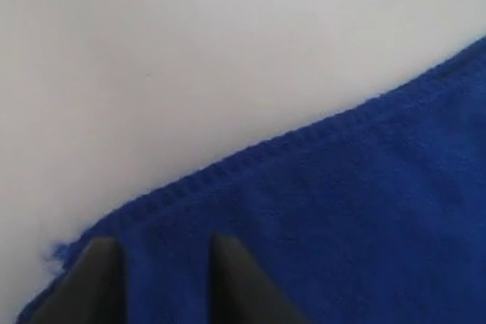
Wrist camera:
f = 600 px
Question: How far apart are the fingertips and the towel at (381, 222)?
(a) 166mm (b) 85mm (c) 626mm (d) 322mm
Answer: (b) 85mm

